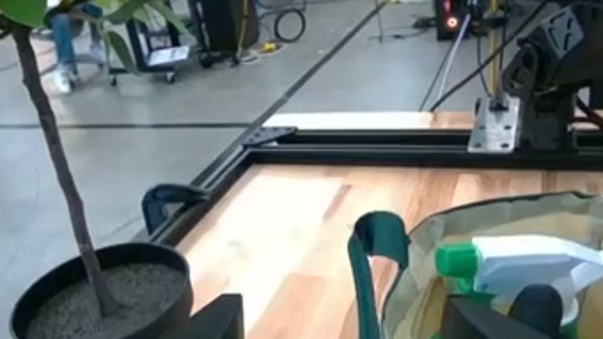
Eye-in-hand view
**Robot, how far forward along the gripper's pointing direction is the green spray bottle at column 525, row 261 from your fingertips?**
About 12.7 cm, forward only.

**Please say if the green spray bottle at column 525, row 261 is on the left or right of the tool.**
Right!

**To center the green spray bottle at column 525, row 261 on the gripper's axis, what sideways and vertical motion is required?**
You'd move 8.9 cm right and 4.6 cm down.

